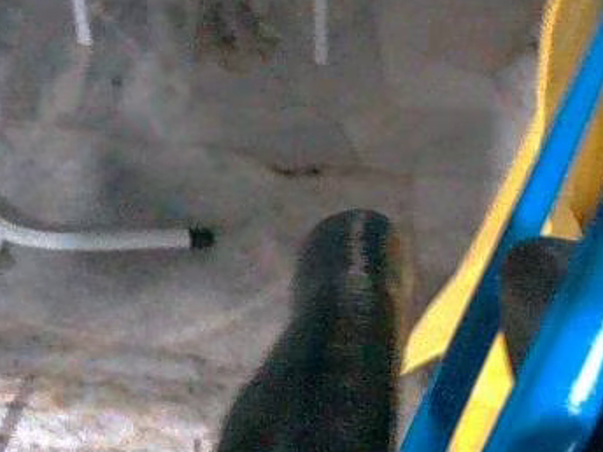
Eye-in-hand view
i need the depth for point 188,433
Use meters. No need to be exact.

Estimated at 0.79 m.

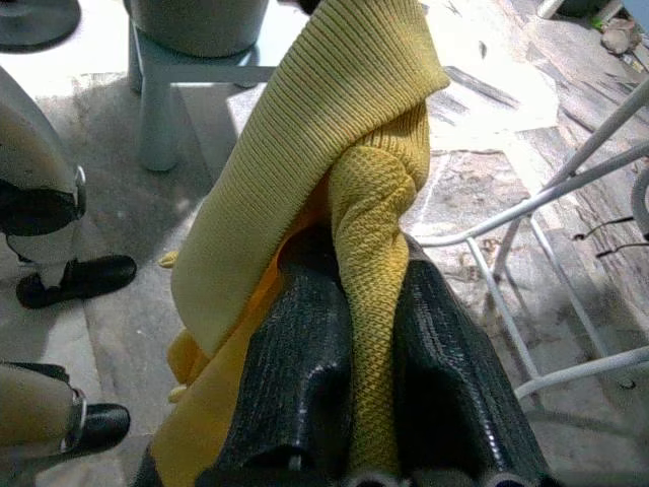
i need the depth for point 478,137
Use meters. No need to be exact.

Estimated at 1.20 m.

